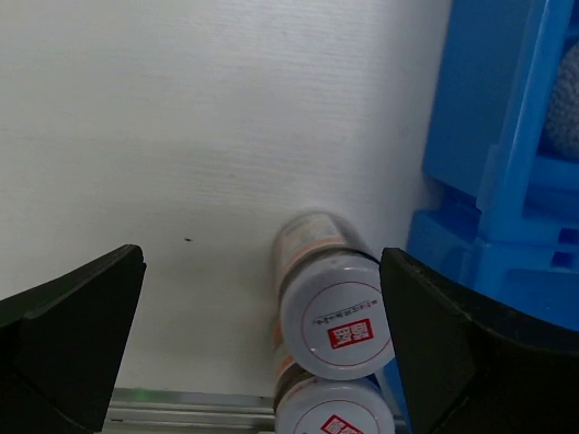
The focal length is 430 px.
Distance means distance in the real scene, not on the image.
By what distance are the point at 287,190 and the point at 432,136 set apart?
0.097 metres

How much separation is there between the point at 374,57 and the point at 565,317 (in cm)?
23.5

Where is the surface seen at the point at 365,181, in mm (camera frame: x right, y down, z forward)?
(50, -23, 284)

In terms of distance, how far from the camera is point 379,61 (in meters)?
0.265

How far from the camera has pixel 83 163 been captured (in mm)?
266

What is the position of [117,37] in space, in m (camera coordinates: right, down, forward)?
(-0.102, -0.106, 0.248)

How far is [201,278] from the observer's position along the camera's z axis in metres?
0.293

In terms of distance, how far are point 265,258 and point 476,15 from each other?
0.188 m

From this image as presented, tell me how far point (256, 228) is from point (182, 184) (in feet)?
0.183

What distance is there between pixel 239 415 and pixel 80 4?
30.2cm

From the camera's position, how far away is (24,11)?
240mm

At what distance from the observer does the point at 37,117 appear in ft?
0.841

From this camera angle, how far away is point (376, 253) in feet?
0.978

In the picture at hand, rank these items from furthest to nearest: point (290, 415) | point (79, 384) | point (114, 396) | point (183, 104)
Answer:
point (114, 396) → point (183, 104) → point (290, 415) → point (79, 384)

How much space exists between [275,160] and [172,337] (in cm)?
14.4

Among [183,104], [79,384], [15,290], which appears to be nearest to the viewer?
[79,384]

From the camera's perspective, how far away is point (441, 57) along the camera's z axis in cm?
26.8

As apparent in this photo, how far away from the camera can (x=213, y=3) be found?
24.8 centimetres

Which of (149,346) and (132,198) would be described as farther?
(149,346)

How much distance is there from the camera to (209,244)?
28.7cm

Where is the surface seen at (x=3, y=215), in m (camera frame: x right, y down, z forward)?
(-0.185, -0.001, 0.271)

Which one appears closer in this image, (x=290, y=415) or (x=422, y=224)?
(x=290, y=415)

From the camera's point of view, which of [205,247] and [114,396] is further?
[114,396]
